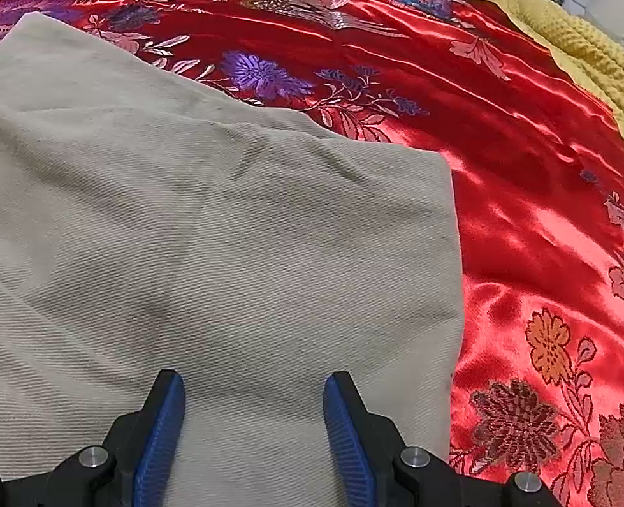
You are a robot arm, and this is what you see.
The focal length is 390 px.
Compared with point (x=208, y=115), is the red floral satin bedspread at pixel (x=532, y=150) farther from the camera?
Yes.
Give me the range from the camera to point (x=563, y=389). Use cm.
13.3
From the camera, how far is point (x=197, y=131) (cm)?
15.8
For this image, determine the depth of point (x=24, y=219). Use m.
0.119
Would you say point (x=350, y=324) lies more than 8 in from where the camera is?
No.
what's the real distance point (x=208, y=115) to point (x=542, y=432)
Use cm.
20.1
